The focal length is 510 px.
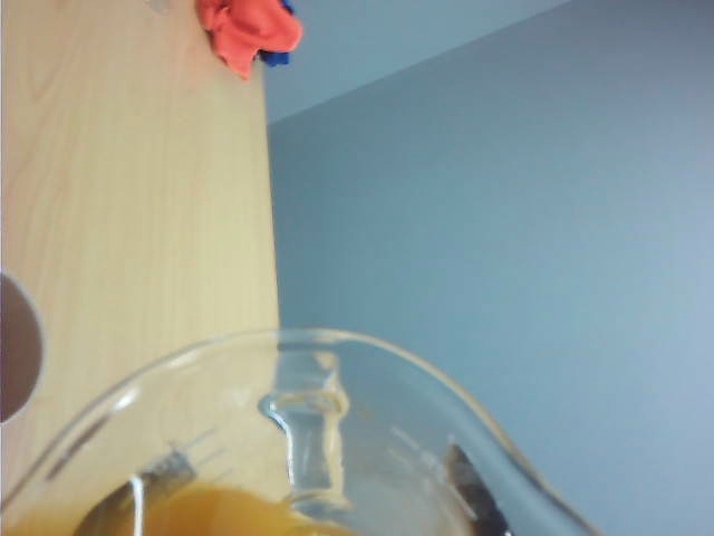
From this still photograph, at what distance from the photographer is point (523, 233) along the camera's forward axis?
1.768m

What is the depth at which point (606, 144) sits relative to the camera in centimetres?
178.3

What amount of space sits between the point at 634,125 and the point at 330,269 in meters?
1.213

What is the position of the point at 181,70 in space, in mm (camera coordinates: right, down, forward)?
(-228, -244, 638)

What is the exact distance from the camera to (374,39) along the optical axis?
218.4cm

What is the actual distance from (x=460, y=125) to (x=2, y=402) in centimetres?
202.9

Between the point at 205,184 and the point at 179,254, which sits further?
the point at 205,184

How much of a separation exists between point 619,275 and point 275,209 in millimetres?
1429

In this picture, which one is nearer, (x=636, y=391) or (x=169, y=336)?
(x=169, y=336)

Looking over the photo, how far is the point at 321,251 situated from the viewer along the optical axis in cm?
209.5

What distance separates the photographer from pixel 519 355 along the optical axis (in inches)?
63.03

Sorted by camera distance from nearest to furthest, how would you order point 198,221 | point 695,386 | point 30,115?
point 30,115 → point 198,221 → point 695,386

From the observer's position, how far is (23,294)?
241 millimetres

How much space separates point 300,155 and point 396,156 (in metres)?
0.499

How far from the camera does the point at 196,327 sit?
1.697ft

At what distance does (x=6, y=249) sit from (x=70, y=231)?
0.060 meters

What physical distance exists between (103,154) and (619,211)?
1.616m

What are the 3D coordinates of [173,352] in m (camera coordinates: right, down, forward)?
(-0.176, 0.080, 0.472)

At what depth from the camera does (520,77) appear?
205.0 centimetres

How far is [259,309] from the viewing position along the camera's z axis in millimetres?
652

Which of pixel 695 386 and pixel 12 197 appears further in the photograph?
pixel 695 386

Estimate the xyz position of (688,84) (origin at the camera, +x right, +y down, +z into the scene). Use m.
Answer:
(1.121, -0.627, 1.751)

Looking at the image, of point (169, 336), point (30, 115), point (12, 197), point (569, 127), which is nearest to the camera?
point (12, 197)
